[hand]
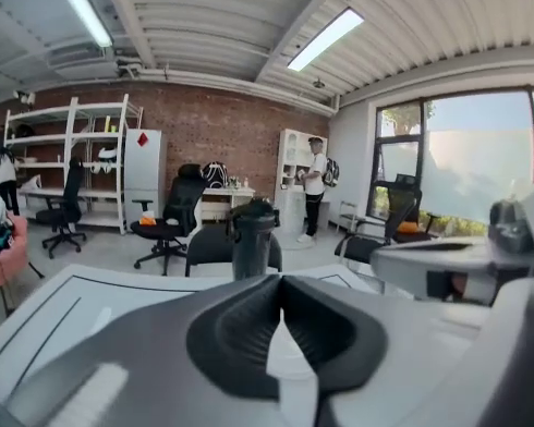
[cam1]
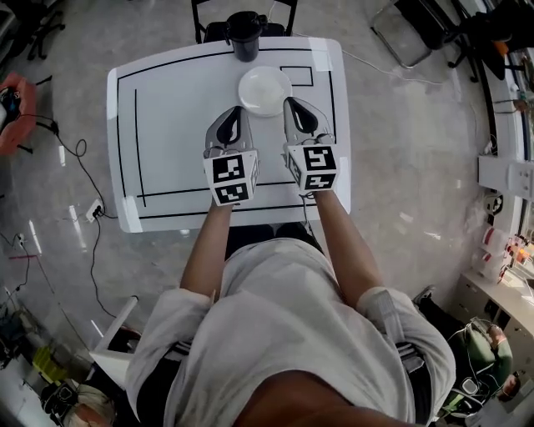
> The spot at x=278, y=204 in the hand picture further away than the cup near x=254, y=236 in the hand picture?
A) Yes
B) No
A
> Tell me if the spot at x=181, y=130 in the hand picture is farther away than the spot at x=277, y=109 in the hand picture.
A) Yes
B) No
B
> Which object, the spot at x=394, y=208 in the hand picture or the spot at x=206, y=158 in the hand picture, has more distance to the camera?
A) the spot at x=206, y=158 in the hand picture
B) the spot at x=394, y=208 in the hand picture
A
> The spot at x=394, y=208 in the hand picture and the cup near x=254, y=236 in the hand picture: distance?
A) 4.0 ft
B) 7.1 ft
B
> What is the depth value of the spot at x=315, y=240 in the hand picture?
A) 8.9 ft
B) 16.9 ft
A
